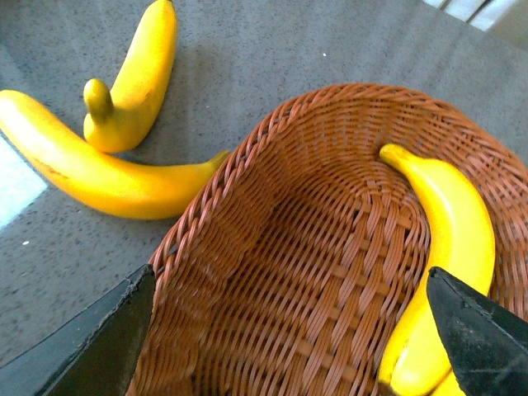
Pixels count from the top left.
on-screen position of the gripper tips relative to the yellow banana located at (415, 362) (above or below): above
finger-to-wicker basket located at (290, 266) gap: 13.5 cm
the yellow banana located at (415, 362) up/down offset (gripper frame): 10.6 cm down
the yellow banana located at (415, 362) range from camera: 18.9 cm
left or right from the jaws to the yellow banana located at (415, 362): right
